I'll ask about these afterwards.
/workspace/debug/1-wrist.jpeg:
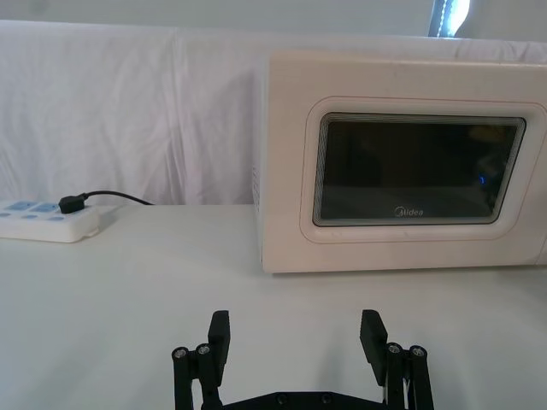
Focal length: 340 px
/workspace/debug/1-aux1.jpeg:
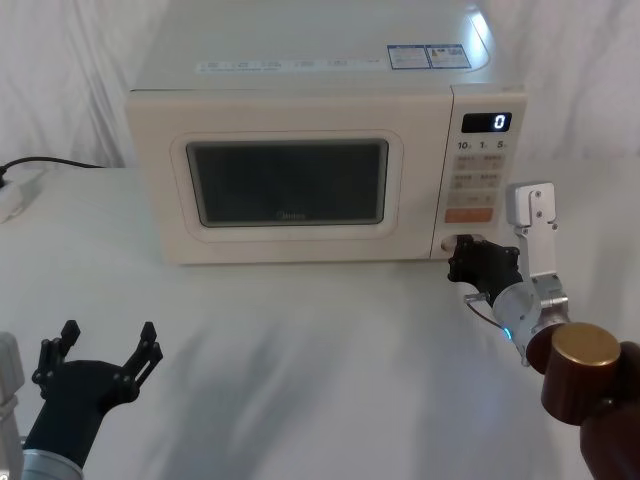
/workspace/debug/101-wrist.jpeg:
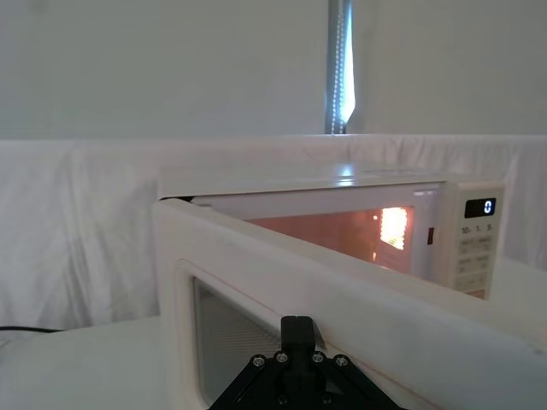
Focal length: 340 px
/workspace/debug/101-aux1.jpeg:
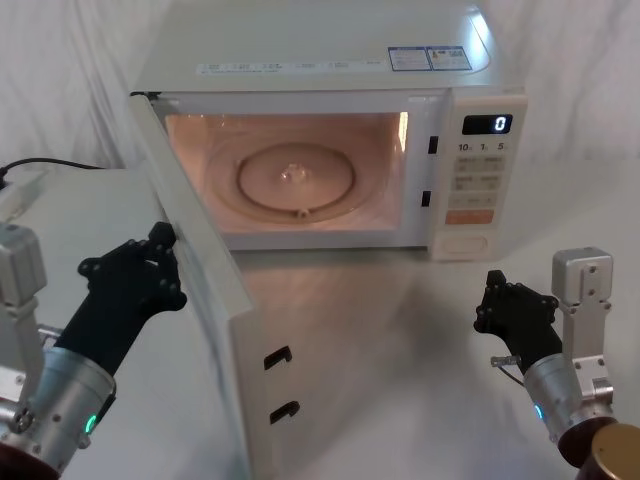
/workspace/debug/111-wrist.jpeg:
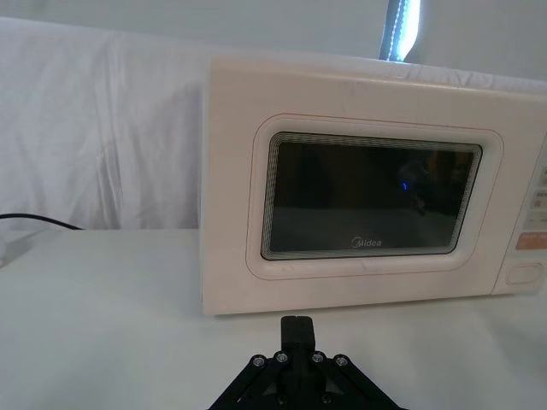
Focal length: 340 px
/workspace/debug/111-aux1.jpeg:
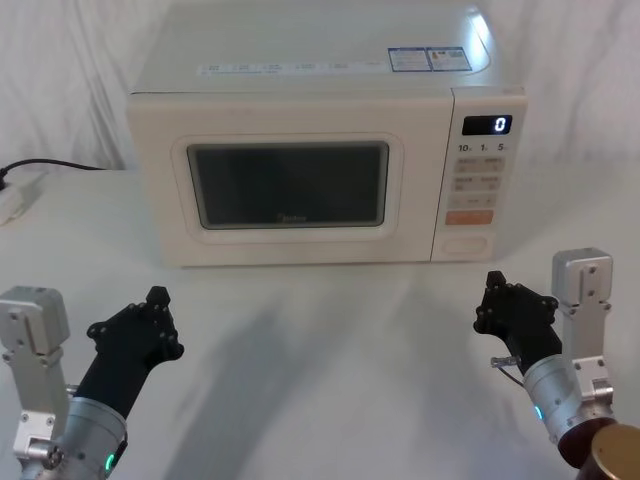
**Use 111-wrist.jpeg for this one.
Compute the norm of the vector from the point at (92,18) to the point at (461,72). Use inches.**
The distance is about 29.8 inches.

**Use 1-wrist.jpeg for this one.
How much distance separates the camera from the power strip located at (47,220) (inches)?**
Somewhere near 18.6 inches.

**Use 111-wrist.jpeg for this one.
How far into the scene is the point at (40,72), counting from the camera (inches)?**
Maybe 20.0 inches.

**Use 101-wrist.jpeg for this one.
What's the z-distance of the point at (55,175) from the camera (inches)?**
Estimated at 21.9 inches.

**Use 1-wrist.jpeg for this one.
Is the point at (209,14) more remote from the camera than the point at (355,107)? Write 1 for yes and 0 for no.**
1

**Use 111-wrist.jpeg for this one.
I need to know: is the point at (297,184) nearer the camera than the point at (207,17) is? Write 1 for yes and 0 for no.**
1

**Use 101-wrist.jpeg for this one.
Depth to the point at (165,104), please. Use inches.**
Approximately 32.1 inches.

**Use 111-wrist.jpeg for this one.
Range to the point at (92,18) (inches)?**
Roughly 27.0 inches from the viewpoint.

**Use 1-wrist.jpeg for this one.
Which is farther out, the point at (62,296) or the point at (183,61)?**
The farther one is the point at (183,61).

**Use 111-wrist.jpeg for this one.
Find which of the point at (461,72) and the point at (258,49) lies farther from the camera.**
It would be the point at (461,72).

